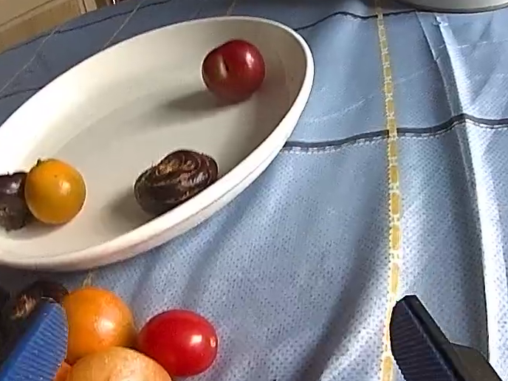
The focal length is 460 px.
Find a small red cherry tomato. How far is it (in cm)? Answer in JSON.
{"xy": [176, 338], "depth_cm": 16.4}
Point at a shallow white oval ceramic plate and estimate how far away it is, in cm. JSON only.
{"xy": [135, 101], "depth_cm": 35.9}
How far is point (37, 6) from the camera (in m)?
1.21
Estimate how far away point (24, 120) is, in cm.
35.5
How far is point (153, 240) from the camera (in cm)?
19.8
